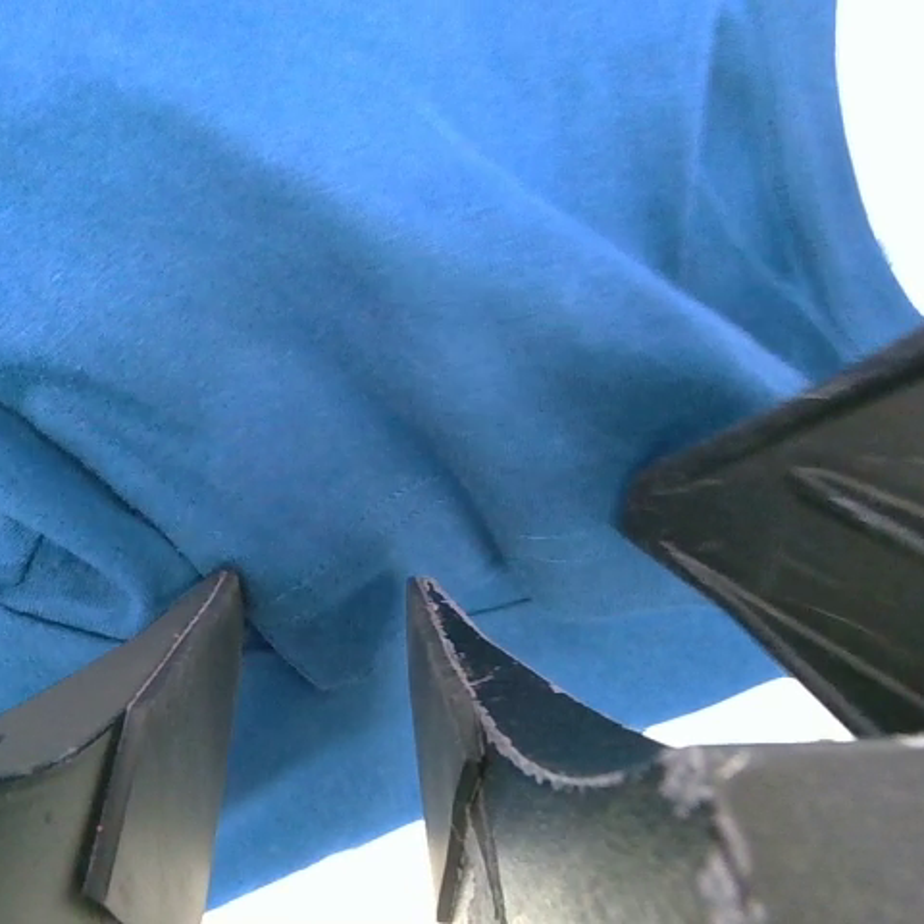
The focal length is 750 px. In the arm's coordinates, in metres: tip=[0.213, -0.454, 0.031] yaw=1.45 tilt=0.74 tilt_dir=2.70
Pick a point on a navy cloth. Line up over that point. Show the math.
Navy cloth: at (326, 297)
Where the gripper would land: (321, 592)
Gap right in the picture ≈ -0.002 m
Gap up in the picture ≈ 0.056 m
Picture right, in the arm's axes = (cos(yaw), sin(yaw)) = (cos(1.45), sin(1.45)) = (0.121, 0.993)
Picture up, in the arm's axes = (-sin(yaw), cos(yaw)) = (-0.993, 0.121)
Move = gap right × picture right + gap up × picture up = -0.002 × (0.121, 0.993) + 0.056 × (-0.993, 0.121) = (-0.056, 0.005) m
Target = tip + move = (0.213, -0.454) + (-0.056, 0.005) = (0.157, -0.449) m
Distance to move = √((-0.056)² + 0.005²) = 0.056 m
Lined up before moving (within 0.02 m)? 0.056 ≥ 0.02, so no
